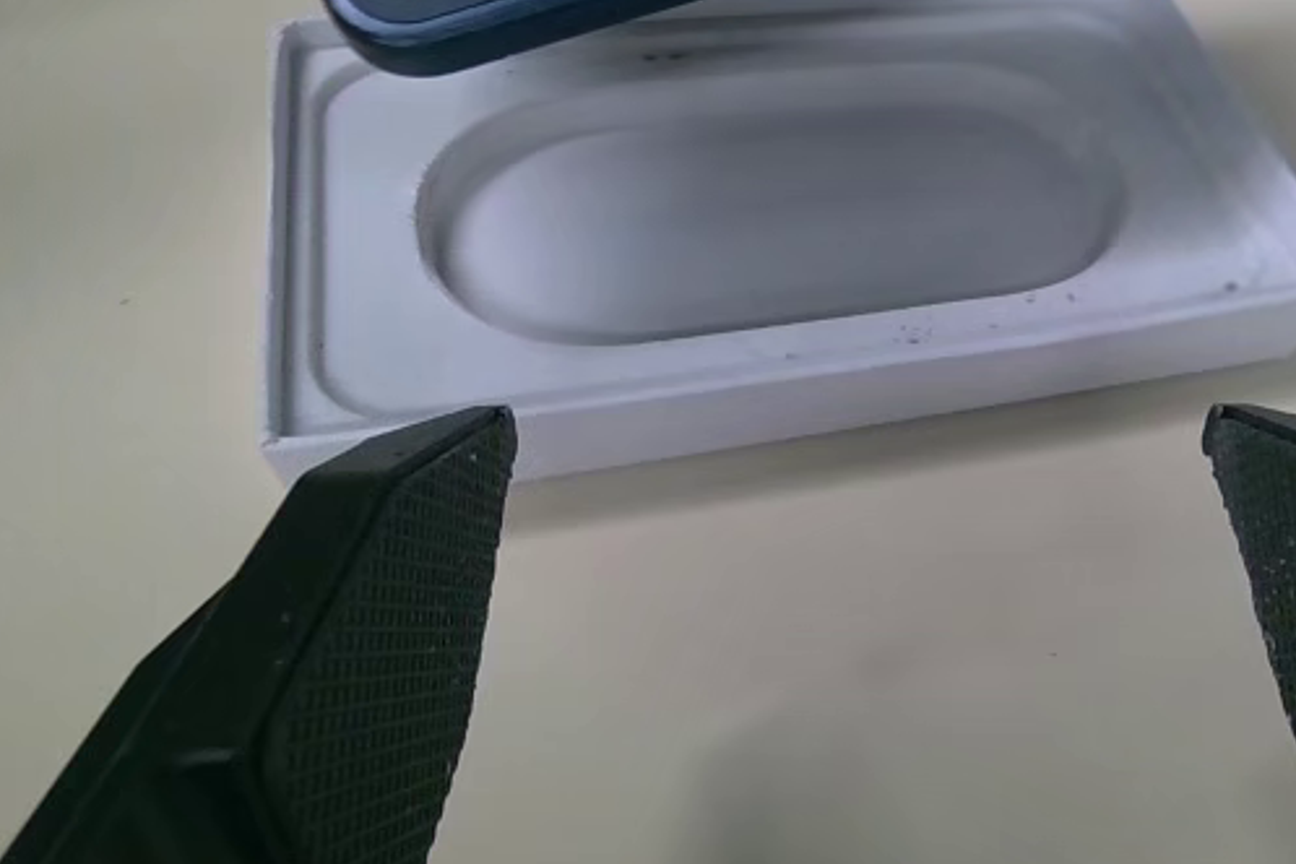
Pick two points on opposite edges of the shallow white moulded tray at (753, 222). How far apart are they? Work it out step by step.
Actual size ≈ 18.5 cm
Edges: (272, 263), (1293, 178)
Size in pixels = √((1293 - 272)² + (263 - 178)²) = 1025 px
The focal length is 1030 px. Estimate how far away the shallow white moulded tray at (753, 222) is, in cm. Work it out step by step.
Distance from the camera = focal length × actual size / size in pixels = 1030 × 18.5 / 1025 = 18.6 cm
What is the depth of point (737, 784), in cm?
13.7
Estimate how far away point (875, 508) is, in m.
0.163
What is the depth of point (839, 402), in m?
0.166
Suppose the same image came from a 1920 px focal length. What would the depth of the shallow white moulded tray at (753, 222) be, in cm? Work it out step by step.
Distance from the camera = focal length × actual size / size in pixels = 1920 × 18.5 / 1025 = 34.7 cm
